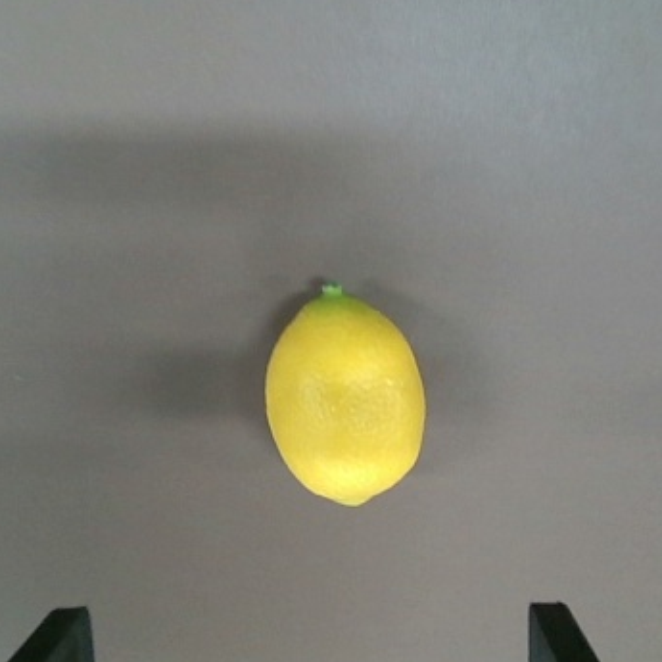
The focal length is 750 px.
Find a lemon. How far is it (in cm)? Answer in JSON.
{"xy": [346, 398], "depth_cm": 27.8}
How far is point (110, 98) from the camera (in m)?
0.293
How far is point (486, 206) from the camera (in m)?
0.306
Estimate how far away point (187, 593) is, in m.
0.364
